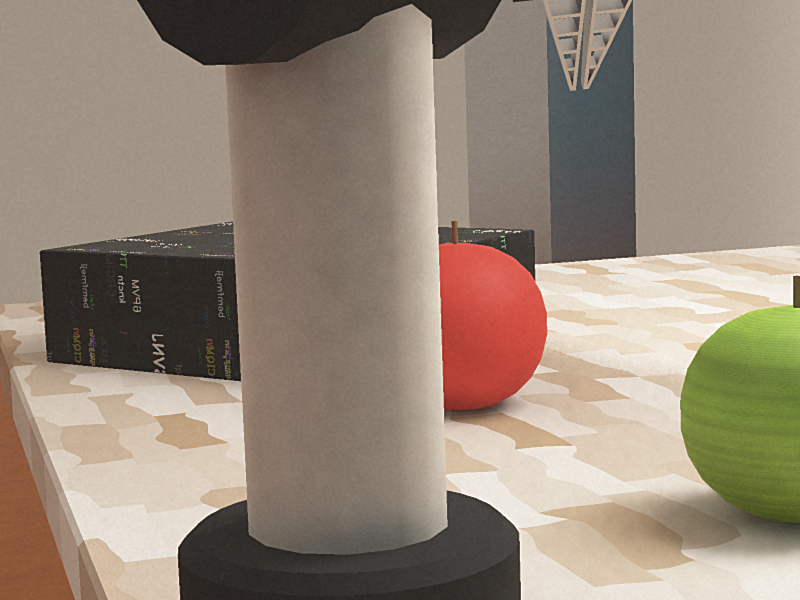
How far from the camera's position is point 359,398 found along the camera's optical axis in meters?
0.362

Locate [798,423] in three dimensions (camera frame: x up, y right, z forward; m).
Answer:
(-0.037, 0.119, 0.465)

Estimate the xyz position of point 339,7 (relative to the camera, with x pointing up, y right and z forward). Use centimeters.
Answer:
(6.4, -1.3, 34.0)

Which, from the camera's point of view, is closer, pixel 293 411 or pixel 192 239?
pixel 293 411

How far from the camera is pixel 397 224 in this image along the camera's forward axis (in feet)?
1.185

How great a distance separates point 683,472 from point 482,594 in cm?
21.8

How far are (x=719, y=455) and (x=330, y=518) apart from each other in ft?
0.537

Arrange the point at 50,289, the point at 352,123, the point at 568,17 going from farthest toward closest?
the point at 568,17, the point at 50,289, the point at 352,123

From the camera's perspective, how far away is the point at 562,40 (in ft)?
3.337

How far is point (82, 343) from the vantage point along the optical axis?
0.823 metres

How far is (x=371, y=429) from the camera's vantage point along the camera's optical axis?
1.194ft

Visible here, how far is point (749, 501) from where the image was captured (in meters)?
0.485

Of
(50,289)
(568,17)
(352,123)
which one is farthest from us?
(568,17)

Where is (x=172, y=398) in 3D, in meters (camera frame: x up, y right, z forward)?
(-0.046, -0.107, 0.732)

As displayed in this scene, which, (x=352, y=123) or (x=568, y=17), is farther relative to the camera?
(x=568, y=17)

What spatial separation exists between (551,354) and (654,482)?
0.260 metres

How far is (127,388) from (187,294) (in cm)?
5.6

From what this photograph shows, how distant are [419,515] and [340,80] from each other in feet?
0.345

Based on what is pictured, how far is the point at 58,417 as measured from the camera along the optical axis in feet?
2.291

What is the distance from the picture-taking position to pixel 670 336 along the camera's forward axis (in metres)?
0.852

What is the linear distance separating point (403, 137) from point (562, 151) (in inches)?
66.13

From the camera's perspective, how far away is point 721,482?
1.600ft
